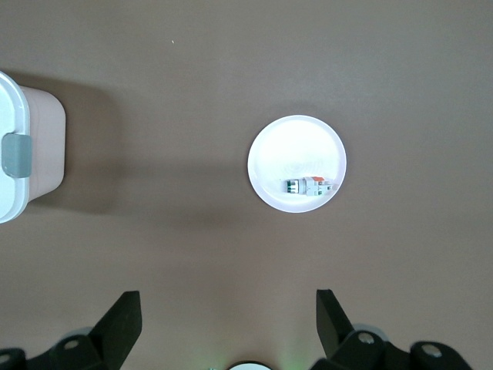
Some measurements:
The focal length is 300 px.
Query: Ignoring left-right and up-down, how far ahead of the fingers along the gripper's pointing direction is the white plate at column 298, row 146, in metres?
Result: 0.417 metres
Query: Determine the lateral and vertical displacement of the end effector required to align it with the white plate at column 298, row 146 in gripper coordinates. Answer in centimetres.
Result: right by 11.1 centimetres, then up by 8.7 centimetres
